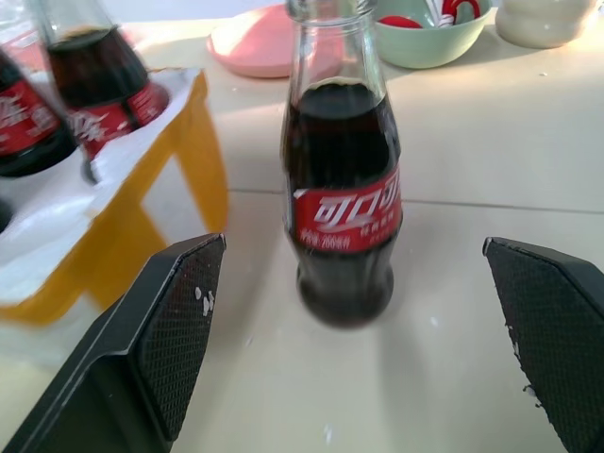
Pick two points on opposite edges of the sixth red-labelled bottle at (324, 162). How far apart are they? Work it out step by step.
Real span ≈ 4.8 cm
Opposite edges: (283, 164), (398, 160)
Span in pixels = √((398 - 283)² + (164 - 160)²) = 115 px
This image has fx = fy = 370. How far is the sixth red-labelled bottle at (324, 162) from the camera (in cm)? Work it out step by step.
Distance = focal length × real span / span in pixels = 370 × 4.8 / 115 = 15.4 cm
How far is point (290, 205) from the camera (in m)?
0.16
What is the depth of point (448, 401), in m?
0.18
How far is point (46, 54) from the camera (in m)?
0.17
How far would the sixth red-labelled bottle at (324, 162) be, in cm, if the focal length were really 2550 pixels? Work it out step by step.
Distance = focal length × real span / span in pixels = 2550 × 4.8 / 115 = 106.4 cm
